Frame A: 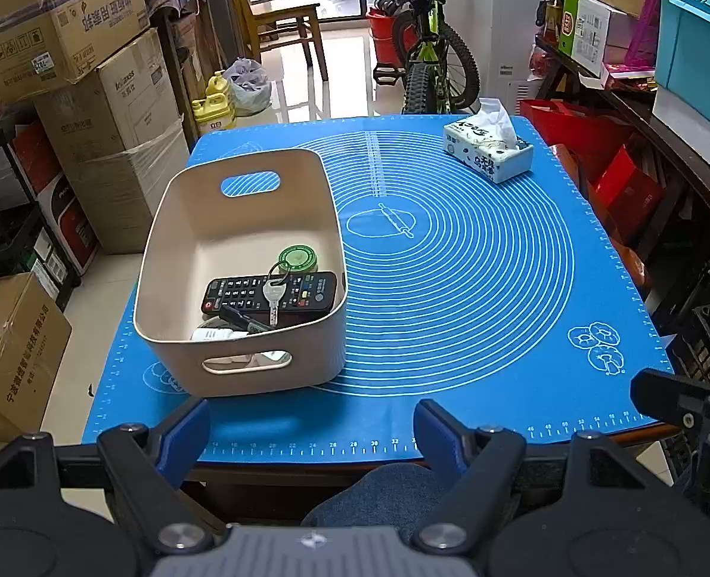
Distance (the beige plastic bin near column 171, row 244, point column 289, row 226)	17.5 cm
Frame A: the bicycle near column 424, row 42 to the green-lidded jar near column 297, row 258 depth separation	59.3 cm
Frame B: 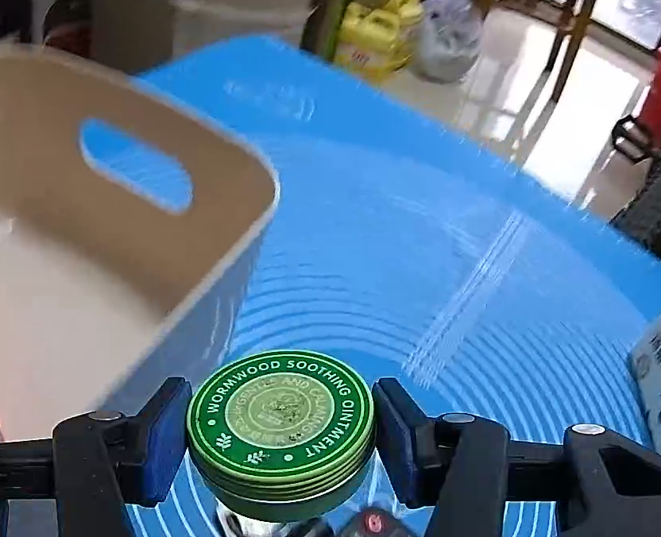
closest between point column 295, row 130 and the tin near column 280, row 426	the tin near column 280, row 426
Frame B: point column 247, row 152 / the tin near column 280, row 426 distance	16.8 cm
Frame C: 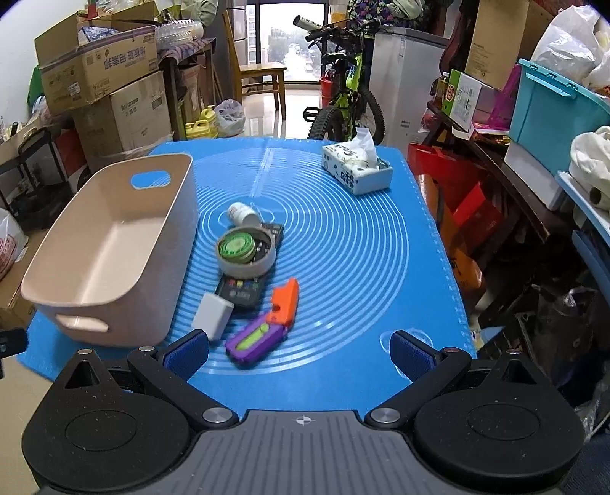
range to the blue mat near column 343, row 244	44.6 cm
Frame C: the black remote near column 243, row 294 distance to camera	34.7 cm
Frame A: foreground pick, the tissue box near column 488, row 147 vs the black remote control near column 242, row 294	the black remote control
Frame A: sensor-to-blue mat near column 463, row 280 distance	54.7 cm
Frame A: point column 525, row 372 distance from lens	45.2 cm
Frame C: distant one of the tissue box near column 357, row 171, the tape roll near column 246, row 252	the tissue box
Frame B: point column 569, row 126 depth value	179.0 cm
